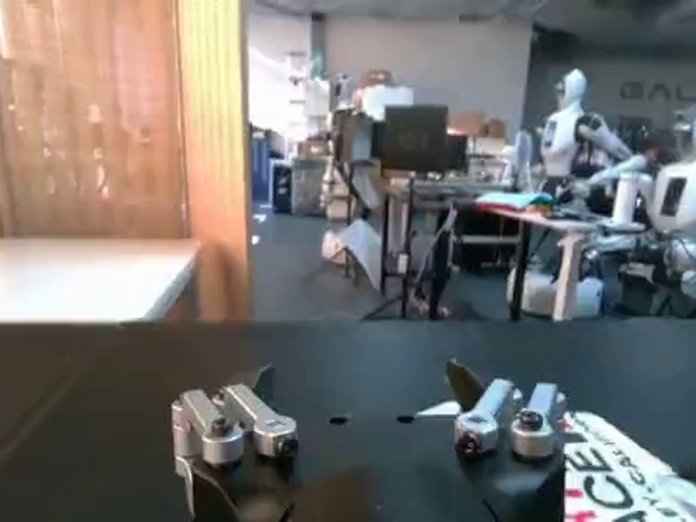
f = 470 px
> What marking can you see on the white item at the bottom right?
It has large black printed letters, including "ACE", along with some smaller black text and pinkish-red marks.
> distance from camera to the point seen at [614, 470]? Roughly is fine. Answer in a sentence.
That's 38 centimeters.
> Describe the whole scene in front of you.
Two silver and black grippers are held over a dark surface, with a white printed item at the lower right. Behind it is a cluttered workshop-like room with tables, boxes and equipment, and white humanoid robots on the right. On the left there are wood-coloured panels and a white tabletop.
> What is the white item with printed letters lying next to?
The right-hand metal gripper
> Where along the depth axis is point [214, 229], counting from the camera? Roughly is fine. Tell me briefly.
Roughly 122 centimeters from the viewpoint.
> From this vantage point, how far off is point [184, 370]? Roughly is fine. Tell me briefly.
Somewhere near 55 centimeters.
